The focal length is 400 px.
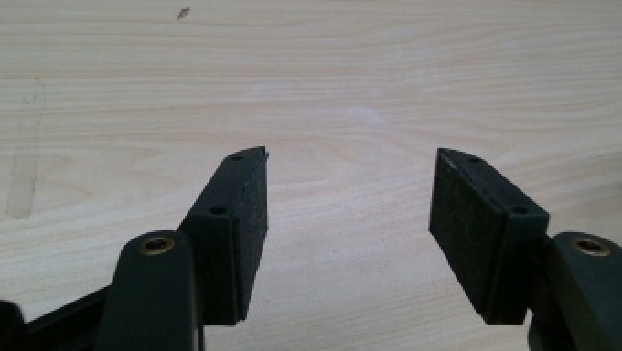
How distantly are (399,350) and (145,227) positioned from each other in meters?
0.125

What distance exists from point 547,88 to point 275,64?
212 millimetres

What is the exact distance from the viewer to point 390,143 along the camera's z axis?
0.238 m

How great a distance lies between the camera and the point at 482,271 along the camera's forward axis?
84mm

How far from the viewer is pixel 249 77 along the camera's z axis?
0.830 feet

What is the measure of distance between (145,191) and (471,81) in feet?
0.766

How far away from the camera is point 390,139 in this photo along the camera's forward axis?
0.240m

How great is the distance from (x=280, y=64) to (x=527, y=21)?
0.832 ft

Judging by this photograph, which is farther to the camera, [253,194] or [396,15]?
[396,15]

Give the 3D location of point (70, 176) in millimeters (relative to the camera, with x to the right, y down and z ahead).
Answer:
(-114, 0, 192)

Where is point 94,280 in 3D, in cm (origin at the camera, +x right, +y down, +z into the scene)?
(-8.9, 4.3, 16.5)

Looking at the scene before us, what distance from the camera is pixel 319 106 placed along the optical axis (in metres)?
0.247

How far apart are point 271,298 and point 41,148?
136 millimetres

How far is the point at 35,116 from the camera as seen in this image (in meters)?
0.210

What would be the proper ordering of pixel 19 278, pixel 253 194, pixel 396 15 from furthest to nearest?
1. pixel 396 15
2. pixel 19 278
3. pixel 253 194

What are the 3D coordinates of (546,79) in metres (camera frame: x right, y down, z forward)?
(0.187, -0.077, 0.309)

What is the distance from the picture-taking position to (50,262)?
0.167 meters

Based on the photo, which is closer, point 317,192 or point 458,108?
point 317,192

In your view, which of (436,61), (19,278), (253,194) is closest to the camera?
(253,194)

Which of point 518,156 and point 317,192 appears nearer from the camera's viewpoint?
point 317,192

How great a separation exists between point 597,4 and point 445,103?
29.1cm

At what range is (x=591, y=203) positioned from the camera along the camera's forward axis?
0.236 metres

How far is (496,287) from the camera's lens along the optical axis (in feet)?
0.265
